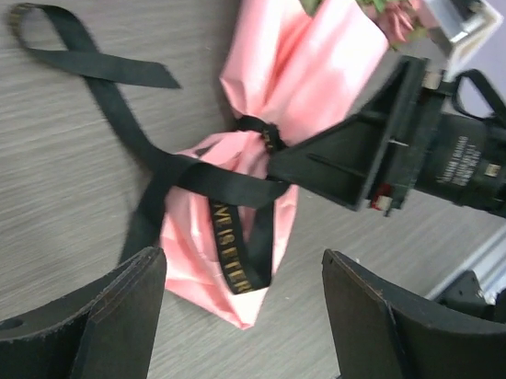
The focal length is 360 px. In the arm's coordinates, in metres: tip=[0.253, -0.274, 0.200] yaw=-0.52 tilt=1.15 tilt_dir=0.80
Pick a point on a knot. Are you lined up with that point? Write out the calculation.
Knot: at (247, 122)
Spot straight below the gripper: (140, 273)
Offset right in the picture ≈ 0.075 m
Offset up in the picture ≈ 0.134 m
Picture right, in the arm's axes = (cos(yaw), sin(yaw)) = (cos(-0.52), sin(-0.52)) = (0.868, -0.497)
Picture up, in the arm's axes = (-sin(yaw), cos(yaw)) = (0.497, 0.868)
Move = offset right × picture right + offset up × picture up = 0.075 × (0.868, -0.497) + 0.134 × (0.497, 0.868) = (0.132, 0.079) m
New position = tip + move = (0.253, -0.274) + (0.132, 0.079) = (0.385, -0.195) m
Length of the move = √(0.132² + 0.079²) = 0.154 m
Lined up (within 0.02 m)? 0.154 ≥ 0.02, so no
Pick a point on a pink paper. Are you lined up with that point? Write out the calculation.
Pink paper: at (296, 72)
Spot straight below the gripper: (140, 273)
Offset right in the picture ≈ 0.121 m
Offset up in the picture ≈ 0.190 m
Picture right, in the arm's axes = (cos(yaw), sin(yaw)) = (cos(-0.52), sin(-0.52)) = (0.868, -0.497)
Picture up, in the arm's axes = (-sin(yaw), cos(yaw)) = (0.497, 0.868)
Move = offset right × picture right + offset up × picture up = 0.121 × (0.868, -0.497) + 0.190 × (0.497, 0.868) = (0.199, 0.105) m
New position = tip + move = (0.253, -0.274) + (0.199, 0.105) = (0.452, -0.169) m
Length of the move = √(0.199² + 0.105²) = 0.225 m
Lined up (within 0.02 m)? 0.225 ≥ 0.02, so no
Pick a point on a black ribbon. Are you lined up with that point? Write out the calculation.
Black ribbon: at (104, 70)
Spot straight below the gripper: (140, 273)
Offset right in the picture ≈ -0.043 m
Offset up in the picture ≈ 0.174 m
Picture right, in the arm's axes = (cos(yaw), sin(yaw)) = (cos(-0.52), sin(-0.52)) = (0.868, -0.497)
Picture up, in the arm's axes = (-sin(yaw), cos(yaw)) = (0.497, 0.868)
Move = offset right × picture right + offset up × picture up = -0.043 × (0.868, -0.497) + 0.174 × (0.497, 0.868) = (0.049, 0.172) m
New position = tip + move = (0.253, -0.274) + (0.049, 0.172) = (0.302, -0.102) m
Length of the move = √(0.049² + 0.172²) = 0.179 m
Lined up (within 0.02 m)? 0.179 ≥ 0.02, so no
